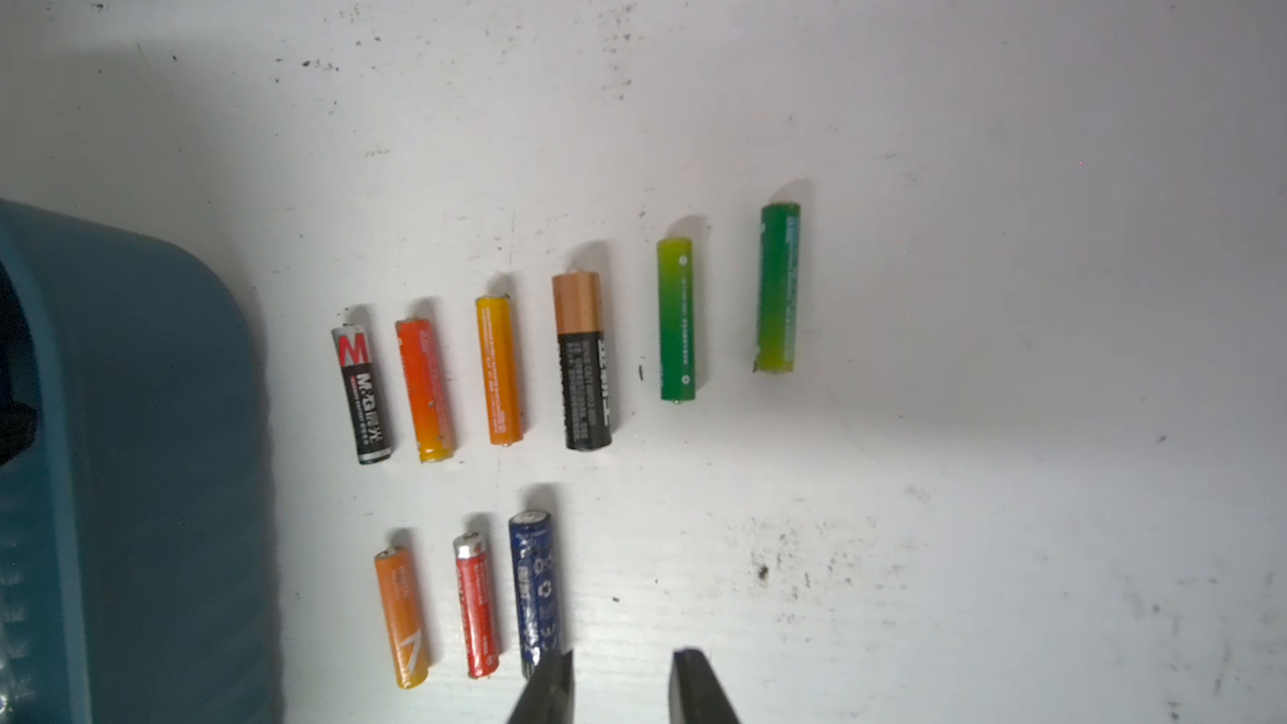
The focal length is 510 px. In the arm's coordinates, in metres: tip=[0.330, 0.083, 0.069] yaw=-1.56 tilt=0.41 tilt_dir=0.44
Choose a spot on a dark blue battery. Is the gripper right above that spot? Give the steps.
Dark blue battery: at (529, 528)
Spot straight below the gripper: (645, 545)
Offset right in the picture: about -0.034 m
Offset up in the picture: about 0.006 m
Picture right, in the arm's axes = (cos(yaw), sin(yaw)) = (cos(-1.56), sin(-1.56)) = (0.011, -1.000)
Picture up, in the arm's axes = (-sin(yaw), cos(yaw)) = (1.000, 0.011)
Move = offset right * picture right + offset up * picture up = -0.034 * (0.011, -1.000) + 0.006 * (1.000, 0.011) = (0.006, 0.034) m
New position = tip + move = (0.330, 0.083) + (0.006, 0.034) = (0.336, 0.117) m
Length of the move = sqrt(0.006^2 + 0.034^2) = 0.035 m
Lined up (within 0.02 m)? 0.035 >= 0.02, so no
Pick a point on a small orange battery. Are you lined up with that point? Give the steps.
Small orange battery: at (414, 331)
Spot straight below the gripper: (645, 545)
Offset right in the picture: about -0.071 m
Offset up in the picture: about 0.062 m
Picture right, in the arm's axes = (cos(yaw), sin(yaw)) = (cos(-1.56), sin(-1.56)) = (0.011, -1.000)
Picture up, in the arm's axes = (-sin(yaw), cos(yaw)) = (1.000, 0.011)
Move = offset right * picture right + offset up * picture up = -0.071 * (0.011, -1.000) + 0.062 * (1.000, 0.011) = (0.061, 0.072) m
New position = tip + move = (0.330, 0.083) + (0.061, 0.072) = (0.391, 0.155) m
Length of the move = sqrt(0.061^2 + 0.072^2) = 0.094 m
Lined up (within 0.02 m)? 0.094 >= 0.02, so no
